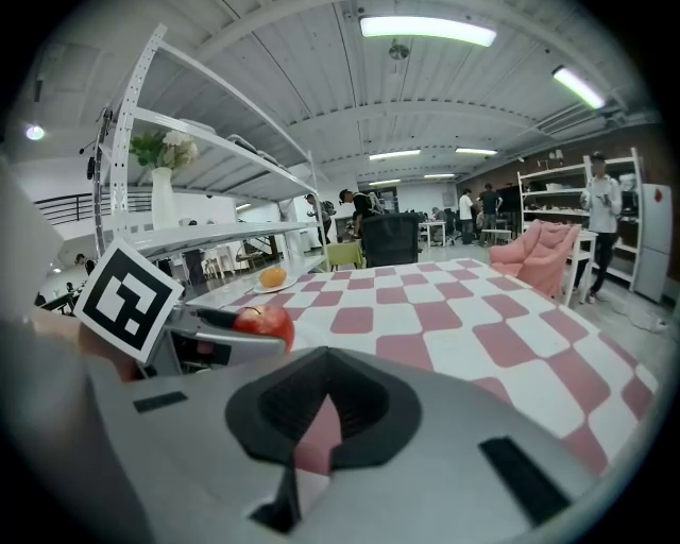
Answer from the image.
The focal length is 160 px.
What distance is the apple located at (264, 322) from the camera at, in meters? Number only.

0.171

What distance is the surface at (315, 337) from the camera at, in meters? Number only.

0.238

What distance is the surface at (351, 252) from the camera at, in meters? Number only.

2.425

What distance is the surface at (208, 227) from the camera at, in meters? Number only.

0.493

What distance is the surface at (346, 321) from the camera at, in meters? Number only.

0.269

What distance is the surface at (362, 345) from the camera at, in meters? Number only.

0.205

